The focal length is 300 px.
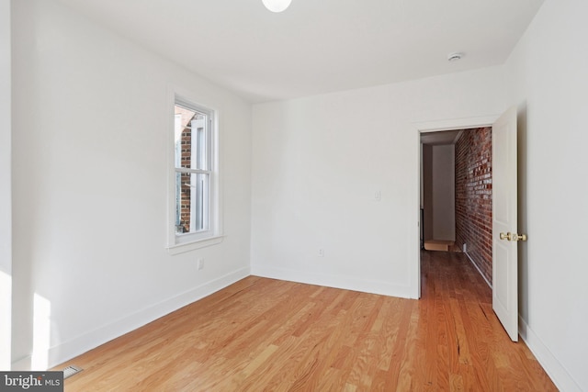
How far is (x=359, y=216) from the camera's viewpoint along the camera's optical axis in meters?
3.79

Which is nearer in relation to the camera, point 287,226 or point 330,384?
point 330,384

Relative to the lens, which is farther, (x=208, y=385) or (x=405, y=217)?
(x=405, y=217)

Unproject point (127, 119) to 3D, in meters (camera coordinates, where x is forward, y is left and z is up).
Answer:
(2.62, 1.46, 0.67)

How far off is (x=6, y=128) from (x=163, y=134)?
129cm

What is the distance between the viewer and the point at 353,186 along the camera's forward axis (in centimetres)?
381

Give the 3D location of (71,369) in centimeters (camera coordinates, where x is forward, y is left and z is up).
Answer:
(207, 154, -120)

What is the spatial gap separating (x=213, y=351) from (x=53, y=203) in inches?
62.5

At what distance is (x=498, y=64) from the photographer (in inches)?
122

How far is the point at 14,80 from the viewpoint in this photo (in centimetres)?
189

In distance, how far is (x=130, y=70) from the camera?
2648 mm

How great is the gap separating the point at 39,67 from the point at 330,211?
10.3 ft

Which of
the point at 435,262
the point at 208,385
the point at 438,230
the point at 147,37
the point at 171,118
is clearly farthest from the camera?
the point at 438,230

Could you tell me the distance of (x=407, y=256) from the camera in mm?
3521

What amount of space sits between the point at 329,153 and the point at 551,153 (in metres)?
2.35

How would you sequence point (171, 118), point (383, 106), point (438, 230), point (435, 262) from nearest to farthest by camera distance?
1. point (171, 118)
2. point (383, 106)
3. point (435, 262)
4. point (438, 230)

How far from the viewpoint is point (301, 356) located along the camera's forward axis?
7.42 ft

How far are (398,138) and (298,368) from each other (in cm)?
268

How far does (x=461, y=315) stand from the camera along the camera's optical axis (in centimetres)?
298

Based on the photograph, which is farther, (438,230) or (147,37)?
(438,230)

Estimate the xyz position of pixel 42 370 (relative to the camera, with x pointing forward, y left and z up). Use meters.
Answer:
(2.02, 1.69, -1.18)

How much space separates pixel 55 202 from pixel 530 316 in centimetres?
368

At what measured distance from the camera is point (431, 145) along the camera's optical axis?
7613 millimetres
